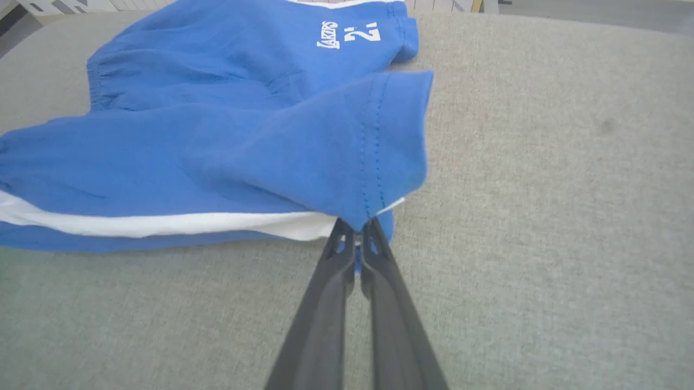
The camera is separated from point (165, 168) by seven inches.
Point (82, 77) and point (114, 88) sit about five inches from each other.
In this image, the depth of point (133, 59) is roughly nine inches.
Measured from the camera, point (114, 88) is nine inches away.
